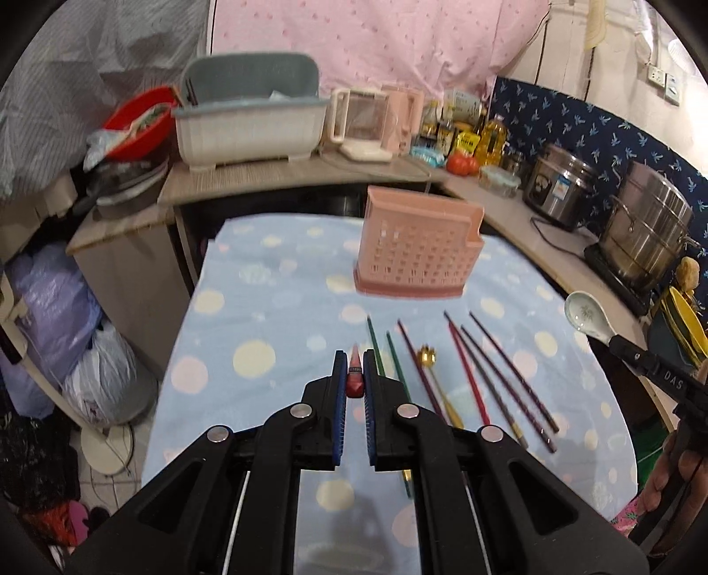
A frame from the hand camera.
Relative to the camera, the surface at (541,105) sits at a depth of 787 millimetres.
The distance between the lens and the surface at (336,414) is 79 millimetres.
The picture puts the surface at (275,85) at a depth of 632 millimetres.
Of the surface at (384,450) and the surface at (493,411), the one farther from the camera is the surface at (493,411).
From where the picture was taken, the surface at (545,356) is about 354 millimetres away.
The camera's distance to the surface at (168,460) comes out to 180 millimetres.
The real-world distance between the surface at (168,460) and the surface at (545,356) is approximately 528 millimetres.
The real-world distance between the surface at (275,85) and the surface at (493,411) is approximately 935 millimetres.
